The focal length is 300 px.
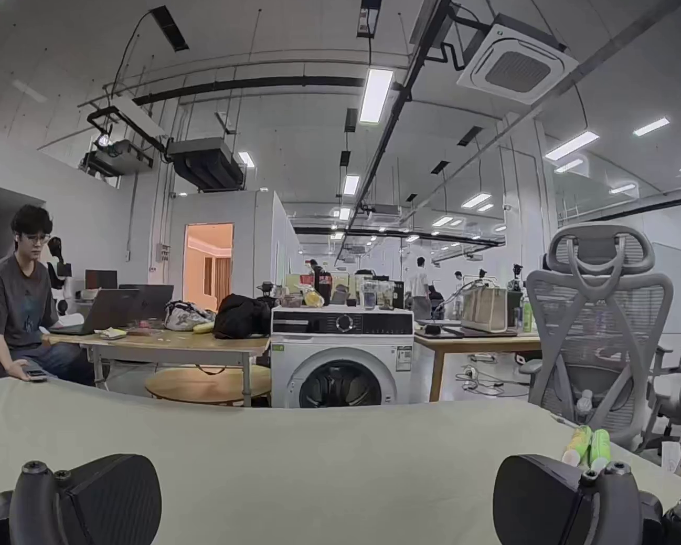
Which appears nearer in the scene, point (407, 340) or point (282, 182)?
point (407, 340)

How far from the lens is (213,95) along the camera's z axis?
17.404 ft

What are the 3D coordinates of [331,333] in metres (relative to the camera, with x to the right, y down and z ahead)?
(-0.036, 0.238, 1.157)

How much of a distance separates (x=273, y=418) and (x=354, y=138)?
7.396 meters

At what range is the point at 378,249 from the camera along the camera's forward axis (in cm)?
798.5

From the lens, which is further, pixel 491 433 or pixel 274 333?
pixel 274 333

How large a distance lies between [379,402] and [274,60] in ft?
14.261

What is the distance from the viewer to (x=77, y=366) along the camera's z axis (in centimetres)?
97.8

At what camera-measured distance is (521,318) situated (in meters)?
1.471

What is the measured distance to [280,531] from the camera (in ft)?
0.988

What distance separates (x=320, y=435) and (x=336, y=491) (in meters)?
0.237

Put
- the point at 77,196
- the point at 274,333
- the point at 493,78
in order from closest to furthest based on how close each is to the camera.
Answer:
the point at 274,333
the point at 493,78
the point at 77,196

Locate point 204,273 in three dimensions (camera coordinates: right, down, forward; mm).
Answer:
(-2940, -28, 6065)

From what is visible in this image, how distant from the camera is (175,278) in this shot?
5.660 meters

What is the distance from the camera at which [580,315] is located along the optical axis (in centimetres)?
72.0

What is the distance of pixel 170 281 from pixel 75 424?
590.4cm

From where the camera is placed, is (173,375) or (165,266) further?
(165,266)

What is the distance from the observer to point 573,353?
0.755 meters

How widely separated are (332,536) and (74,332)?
1202 mm

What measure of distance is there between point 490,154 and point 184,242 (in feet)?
24.126

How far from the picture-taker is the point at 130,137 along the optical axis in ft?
14.618

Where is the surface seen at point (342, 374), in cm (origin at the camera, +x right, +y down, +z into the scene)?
(1.2, 43.1, 121.2)

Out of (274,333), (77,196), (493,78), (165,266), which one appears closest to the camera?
(274,333)
